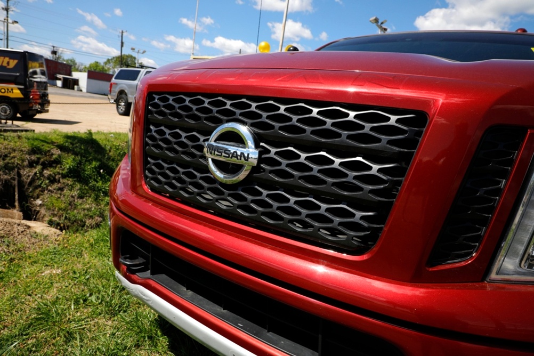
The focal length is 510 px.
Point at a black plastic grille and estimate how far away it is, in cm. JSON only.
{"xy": [294, 163], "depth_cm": 141.5}
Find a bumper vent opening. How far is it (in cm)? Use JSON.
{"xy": [478, 196], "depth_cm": 132.8}
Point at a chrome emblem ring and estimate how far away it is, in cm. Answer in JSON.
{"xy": [231, 152], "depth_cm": 144.6}
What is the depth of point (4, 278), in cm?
186.5
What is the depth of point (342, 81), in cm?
138.8
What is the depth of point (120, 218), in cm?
160.9
